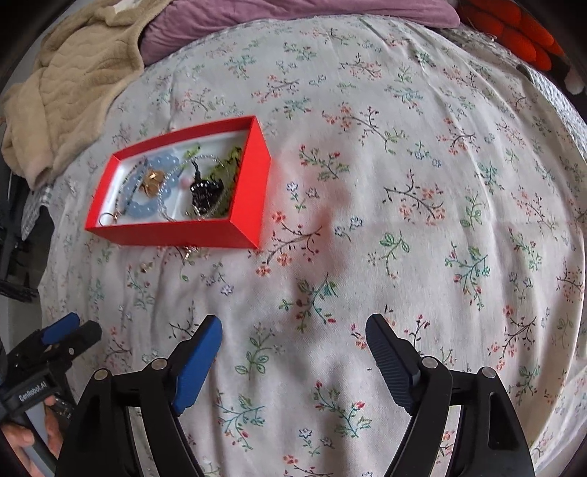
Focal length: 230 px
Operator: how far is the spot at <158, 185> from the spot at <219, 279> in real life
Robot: Straight line: 9.9 cm.
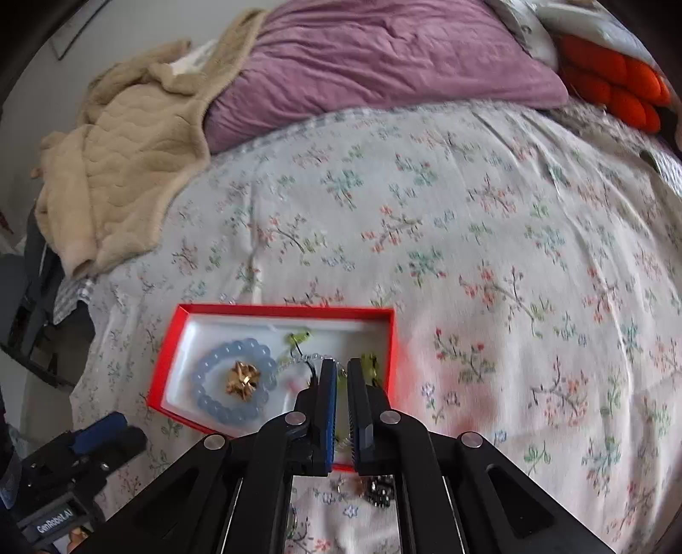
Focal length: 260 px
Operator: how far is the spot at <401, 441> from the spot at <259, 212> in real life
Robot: Straight line: 28.4 cm.
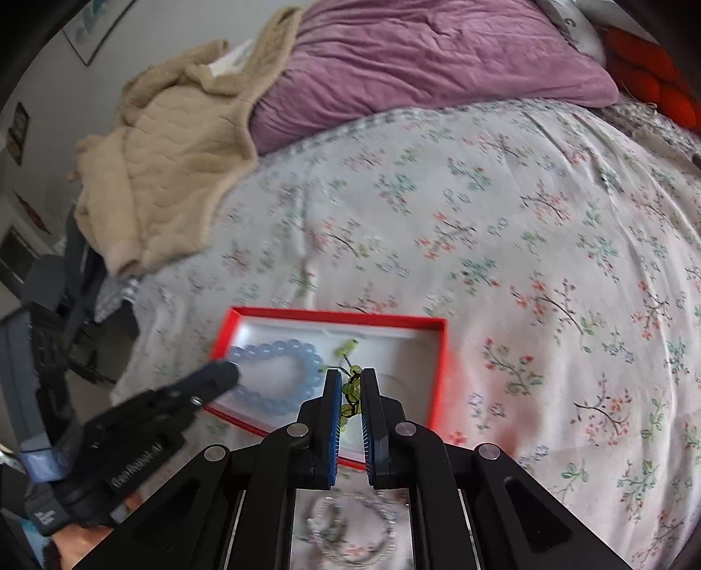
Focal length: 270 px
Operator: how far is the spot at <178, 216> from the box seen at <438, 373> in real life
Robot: Straight line: 57.8 cm.
